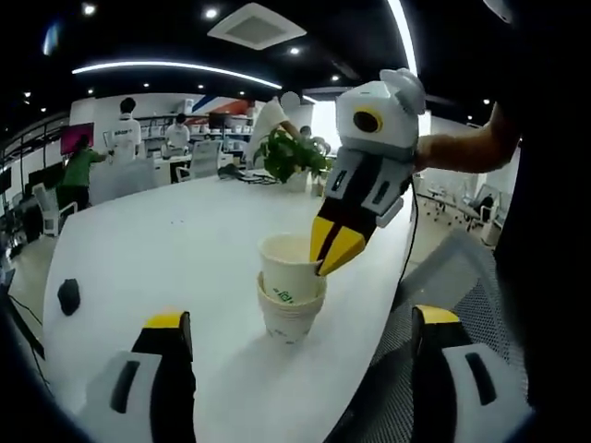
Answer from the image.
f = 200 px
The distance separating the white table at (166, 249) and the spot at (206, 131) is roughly 565.7 cm.
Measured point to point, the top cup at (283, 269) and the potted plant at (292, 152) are 74.0 cm apart.
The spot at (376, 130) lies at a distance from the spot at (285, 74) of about 545.5 cm.
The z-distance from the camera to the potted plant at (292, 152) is 82.1 cm.
